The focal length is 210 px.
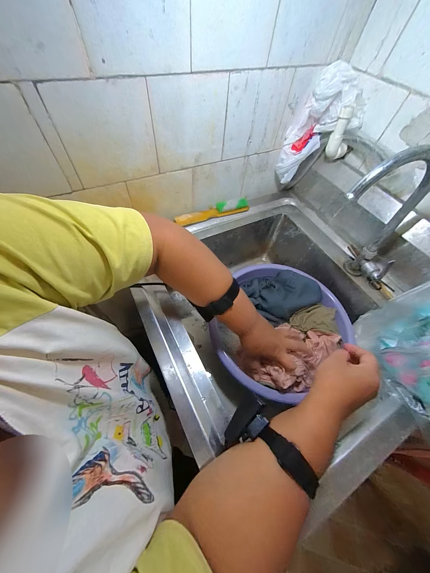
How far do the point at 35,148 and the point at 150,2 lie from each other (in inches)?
10.15

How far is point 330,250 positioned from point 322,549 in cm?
108.2

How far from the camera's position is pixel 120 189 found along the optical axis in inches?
16.68

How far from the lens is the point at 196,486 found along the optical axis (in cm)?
25.3

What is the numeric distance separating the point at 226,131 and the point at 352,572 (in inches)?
56.09

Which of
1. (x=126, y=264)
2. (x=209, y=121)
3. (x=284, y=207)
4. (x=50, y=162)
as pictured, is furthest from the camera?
(x=284, y=207)

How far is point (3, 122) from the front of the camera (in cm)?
28.3

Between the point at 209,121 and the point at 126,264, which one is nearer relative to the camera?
the point at 126,264

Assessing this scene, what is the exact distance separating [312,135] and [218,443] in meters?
0.682

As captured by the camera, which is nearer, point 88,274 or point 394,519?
point 88,274

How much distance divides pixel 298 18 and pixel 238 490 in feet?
2.310

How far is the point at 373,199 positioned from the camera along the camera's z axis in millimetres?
472

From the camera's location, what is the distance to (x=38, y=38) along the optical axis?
24.5 centimetres

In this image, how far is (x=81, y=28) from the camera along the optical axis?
10.29 inches

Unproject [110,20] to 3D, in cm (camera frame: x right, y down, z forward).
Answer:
(-13.8, -35.0, 26.7)

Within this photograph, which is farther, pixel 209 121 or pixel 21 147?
pixel 209 121

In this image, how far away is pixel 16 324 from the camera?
0.572 ft

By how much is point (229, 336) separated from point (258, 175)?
1.457ft

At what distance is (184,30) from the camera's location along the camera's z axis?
11.64 inches

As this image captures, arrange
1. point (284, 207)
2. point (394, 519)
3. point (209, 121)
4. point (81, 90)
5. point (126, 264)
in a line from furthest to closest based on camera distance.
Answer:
1. point (394, 519)
2. point (284, 207)
3. point (209, 121)
4. point (81, 90)
5. point (126, 264)

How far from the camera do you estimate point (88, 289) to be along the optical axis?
0.241 m

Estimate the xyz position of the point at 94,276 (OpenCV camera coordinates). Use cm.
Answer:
(-14.1, -1.2, 23.8)

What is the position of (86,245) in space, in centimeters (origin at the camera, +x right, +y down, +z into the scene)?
(-13.8, -4.4, 21.9)
